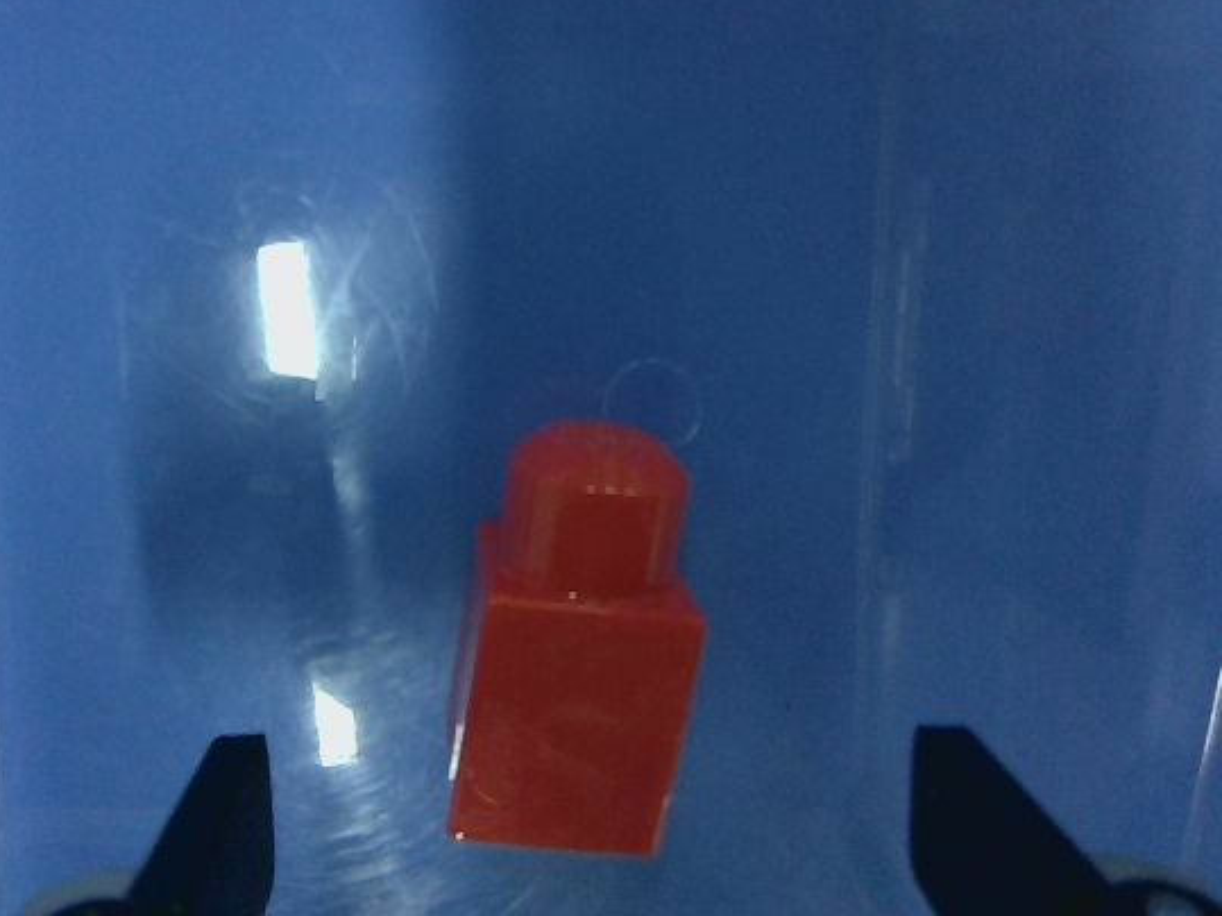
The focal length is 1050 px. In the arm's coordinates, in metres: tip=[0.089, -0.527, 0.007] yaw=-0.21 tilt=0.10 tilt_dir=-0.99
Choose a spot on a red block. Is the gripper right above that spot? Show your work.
Red block: pixel (583, 622)
Where the gripper would land: (584, 753)
Gap right in the picture ≈ -0.002 m
Gap up in the picture ≈ 0.027 m
Picture right, in the arm's axes = (cos(yaw), sin(yaw)) = (cos(-0.21), sin(-0.21)) = (0.978, -0.208)
Picture up, in the arm's axes = (-sin(yaw), cos(yaw)) = (0.208, 0.978)
Move = gap right × picture right + gap up × picture up = -0.002 × (0.978, -0.208) + 0.027 × (0.208, 0.978) = (0.004, 0.027) m
Goal = tip + move = (0.089, -0.527) + (0.004, 0.027) = (0.093, -0.500) m
Distance to move = √(0.004² + 0.027²) = 0.027 m
Lined up (within 0.02 m)? 0.027 ≥ 0.02, so no
